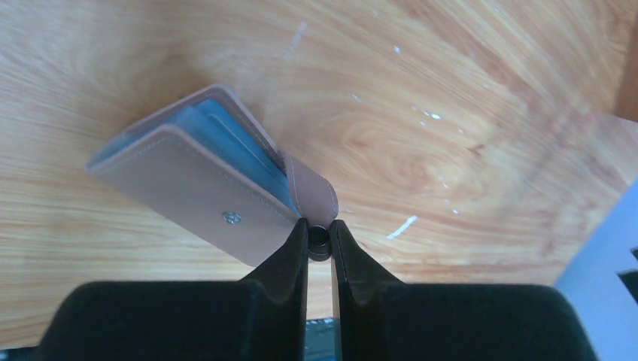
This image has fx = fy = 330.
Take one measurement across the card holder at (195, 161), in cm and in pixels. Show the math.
Physical span: about 6.7 cm
Opposite edges: (179, 224), (265, 133)
Span in pixels = sqrt((265 - 179)^2 + (224 - 133)^2) = 125 px
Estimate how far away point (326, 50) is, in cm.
18.4
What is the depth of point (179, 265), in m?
0.20
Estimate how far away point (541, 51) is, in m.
0.28
